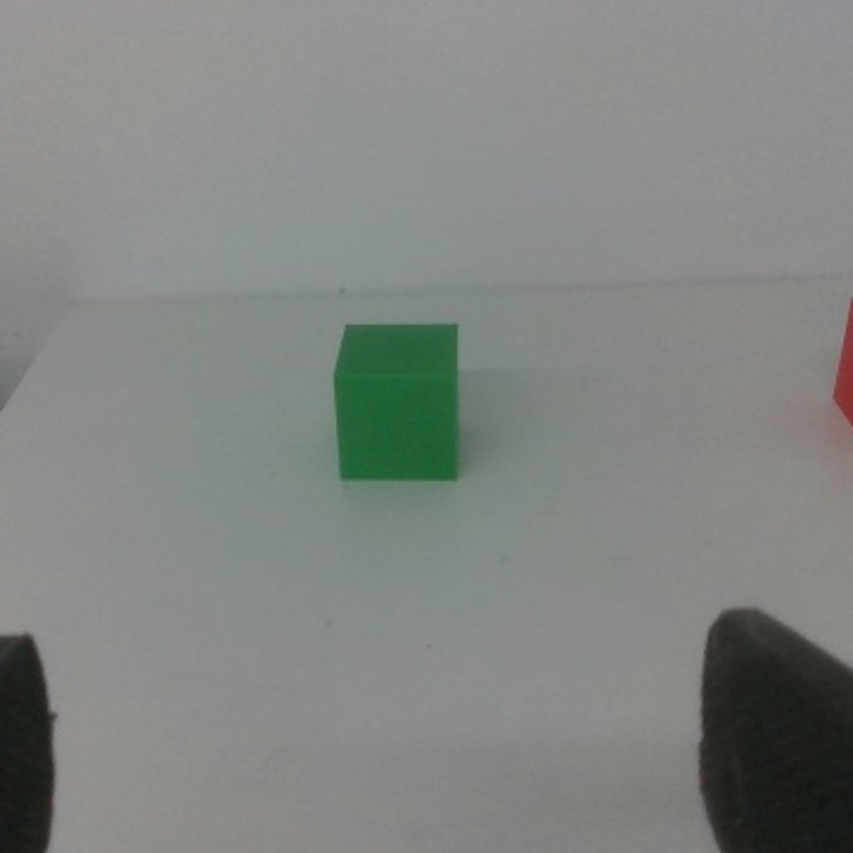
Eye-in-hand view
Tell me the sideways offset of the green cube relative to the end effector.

right 1.5 centimeters

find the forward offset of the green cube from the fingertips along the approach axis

33.3 centimeters

